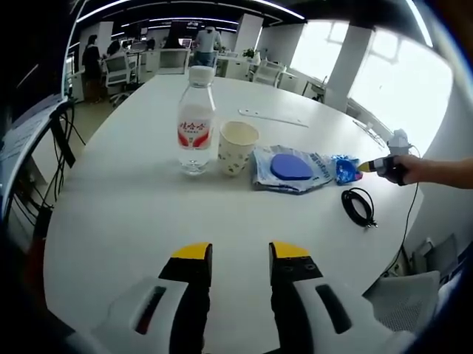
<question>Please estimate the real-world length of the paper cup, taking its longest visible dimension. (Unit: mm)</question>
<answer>95 mm</answer>
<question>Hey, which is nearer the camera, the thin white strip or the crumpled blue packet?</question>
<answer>the crumpled blue packet</answer>
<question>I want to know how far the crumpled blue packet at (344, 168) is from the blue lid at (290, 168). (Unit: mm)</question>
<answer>166 mm</answer>
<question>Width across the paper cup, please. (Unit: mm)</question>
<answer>51 mm</answer>
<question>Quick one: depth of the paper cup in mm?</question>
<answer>226 mm</answer>
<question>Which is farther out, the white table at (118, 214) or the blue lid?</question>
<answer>the blue lid</answer>
